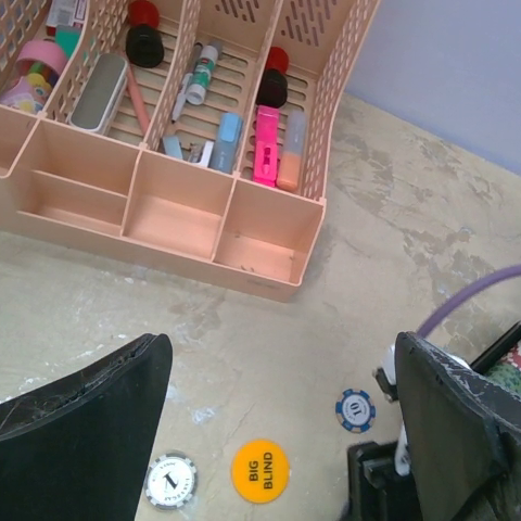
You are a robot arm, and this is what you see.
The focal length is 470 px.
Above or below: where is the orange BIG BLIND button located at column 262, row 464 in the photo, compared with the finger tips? In the photo, the orange BIG BLIND button located at column 262, row 464 is below the finger tips.
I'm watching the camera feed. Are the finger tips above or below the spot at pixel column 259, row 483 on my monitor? The finger tips appear above the spot at pixel column 259, row 483 in the image.
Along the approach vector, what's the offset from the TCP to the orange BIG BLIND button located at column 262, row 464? Roughly 5.7 centimeters ahead of the tips.
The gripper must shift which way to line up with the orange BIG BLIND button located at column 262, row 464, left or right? From what I can see, left.
